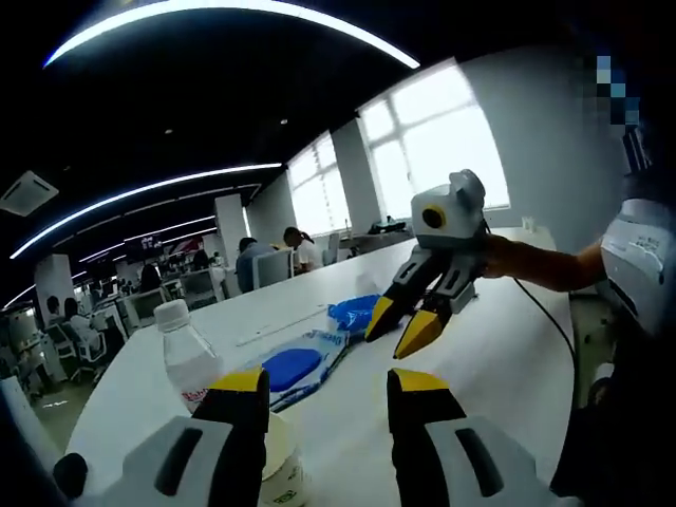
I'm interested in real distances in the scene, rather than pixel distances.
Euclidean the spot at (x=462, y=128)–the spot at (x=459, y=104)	30 cm
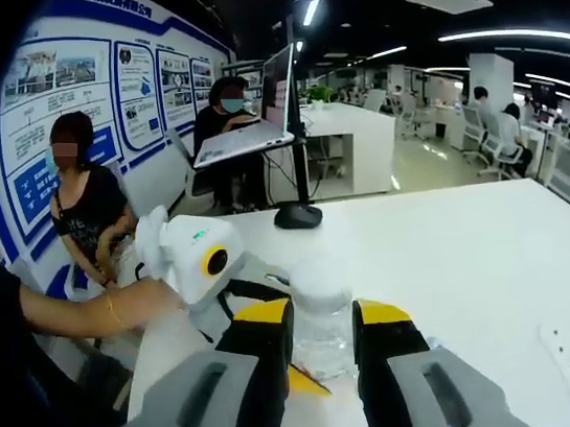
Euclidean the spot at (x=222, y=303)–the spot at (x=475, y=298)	34 cm
